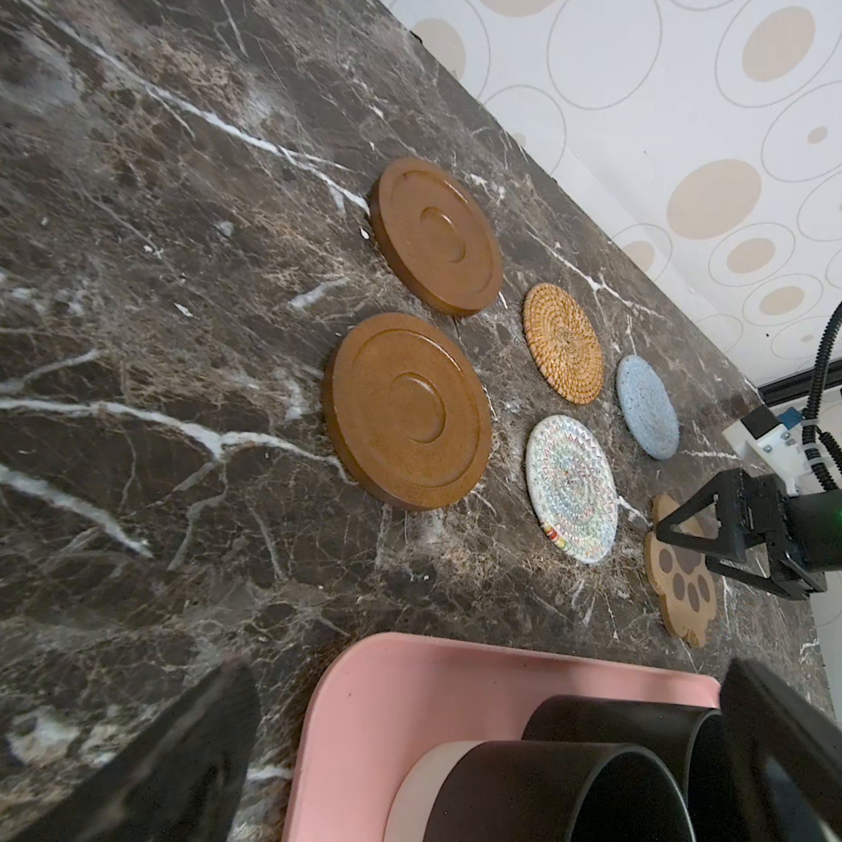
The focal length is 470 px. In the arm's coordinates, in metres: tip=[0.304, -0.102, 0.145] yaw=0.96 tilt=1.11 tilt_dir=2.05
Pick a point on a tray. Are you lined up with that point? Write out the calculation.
Tray: pixel (410, 694)
Spot straight below the gripper: (244, 682)
Gap right in the picture: about 0.075 m
Gap up in the picture: about -0.006 m
Picture right, in the arm's axes = (cos(yaw), sin(yaw)) = (cos(0.96), sin(0.96)) = (0.574, 0.819)
Picture up, in the arm's axes = (-sin(yaw), cos(yaw)) = (-0.819, 0.574)
Move = gap right * picture right + gap up * picture up = 0.075 * (0.574, 0.819) + (-0.006) * (-0.819, 0.574) = (0.048, 0.058) m
New position = tip + move = (0.304, -0.102) + (0.048, 0.058) = (0.352, -0.044) m
Length of the move = sqrt(0.048^2 + 0.058^2) = 0.075 m
Lined up (within 0.02 m)? 0.075 >= 0.02, so no
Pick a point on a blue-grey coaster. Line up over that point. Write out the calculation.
Blue-grey coaster: pixel (644, 398)
Spot straight below the gripper: (244, 682)
Gap right in the picture: about 0.337 m
Gap up in the picture: about 0.236 m
Picture right, in the arm's axes = (cos(yaw), sin(yaw)) = (cos(0.96), sin(0.96)) = (0.574, 0.819)
Picture up, in the arm's axes = (-sin(yaw), cos(yaw)) = (-0.819, 0.574)
Move = gap right * picture right + gap up * picture up = 0.337 * (0.574, 0.819) + 0.236 * (-0.819, 0.574) = (0.000, 0.411) m
New position = tip + move = (0.304, -0.102) + (0.000, 0.411) = (0.304, 0.309) m
Length of the move = sqrt(0.000^2 + 0.411^2) = 0.411 m
Lined up to begin with (within 0.02 m)? 0.411 >= 0.02, so no
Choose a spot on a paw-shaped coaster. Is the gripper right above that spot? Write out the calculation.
Paw-shaped coaster: pixel (676, 571)
Spot straight below the gripper: (244, 682)
Gap right in the picture: about 0.358 m
Gap up in the picture: about 0.077 m
Picture right, in the arm's axes = (cos(yaw), sin(yaw)) = (cos(0.96), sin(0.96)) = (0.574, 0.819)
Picture up, in the arm's axes = (-sin(yaw), cos(yaw)) = (-0.819, 0.574)
Move = gap right * picture right + gap up * picture up = 0.358 * (0.574, 0.819) + 0.077 * (-0.819, 0.574) = (0.142, 0.337) m
New position = tip + move = (0.304, -0.102) + (0.142, 0.337) = (0.446, 0.235) m
Length of the move = sqrt(0.142^2 + 0.337^2) = 0.366 m
Lined up (within 0.02 m)? 0.366 >= 0.02, so no
